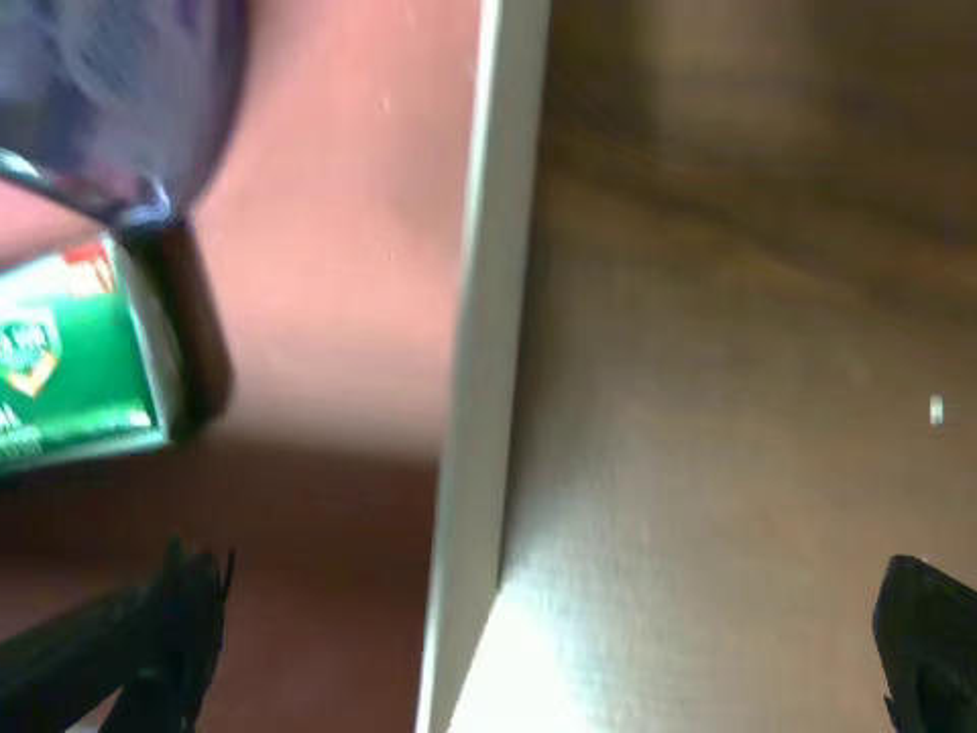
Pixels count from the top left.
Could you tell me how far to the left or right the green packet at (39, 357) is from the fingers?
Left 13.1 cm
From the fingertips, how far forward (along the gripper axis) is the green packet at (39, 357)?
About 8.1 cm
